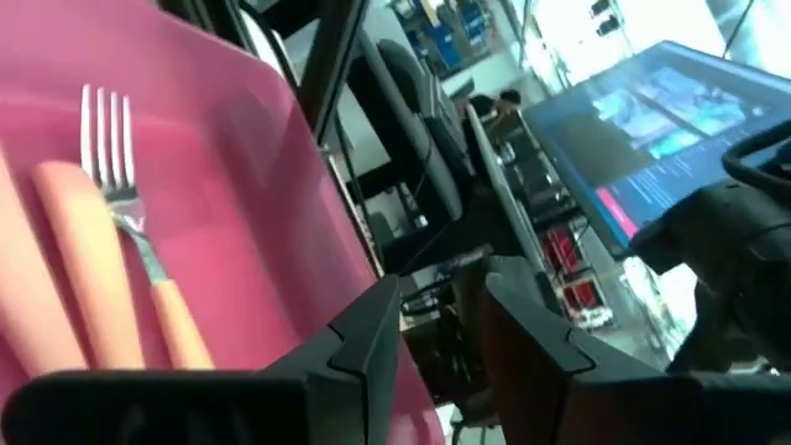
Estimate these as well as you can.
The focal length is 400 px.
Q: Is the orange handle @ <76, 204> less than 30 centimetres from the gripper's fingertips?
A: yes
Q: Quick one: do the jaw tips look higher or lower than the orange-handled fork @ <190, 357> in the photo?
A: higher
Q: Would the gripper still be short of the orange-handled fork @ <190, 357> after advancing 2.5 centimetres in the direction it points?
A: yes
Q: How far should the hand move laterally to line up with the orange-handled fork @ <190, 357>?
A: 4.1 inches to the left
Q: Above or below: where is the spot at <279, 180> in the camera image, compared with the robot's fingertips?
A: above
